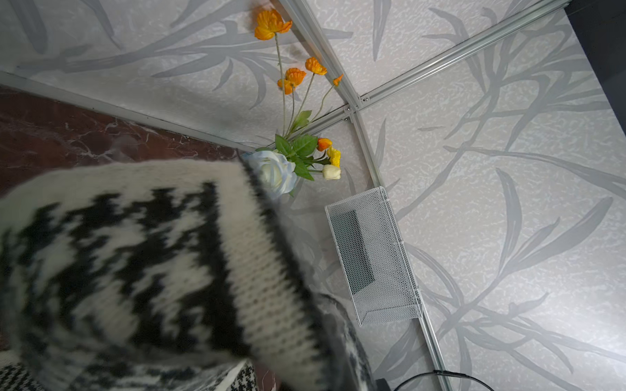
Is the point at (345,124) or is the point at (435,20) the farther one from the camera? The point at (345,124)
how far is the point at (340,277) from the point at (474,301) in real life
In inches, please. Approx. 15.7 inches
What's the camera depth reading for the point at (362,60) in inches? Approx. 23.4 inches
